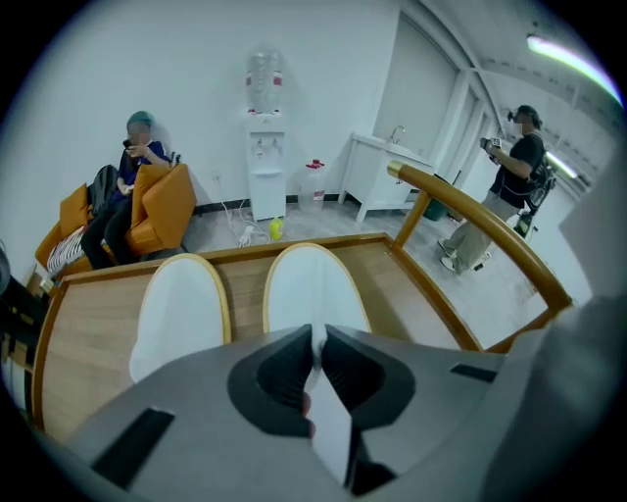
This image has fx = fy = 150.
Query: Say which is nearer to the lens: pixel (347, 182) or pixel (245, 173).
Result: pixel (245, 173)
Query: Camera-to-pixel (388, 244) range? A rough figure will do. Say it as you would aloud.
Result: twenty-five centimetres
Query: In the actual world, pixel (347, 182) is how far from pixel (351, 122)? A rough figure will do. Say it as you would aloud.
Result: sixty-two centimetres
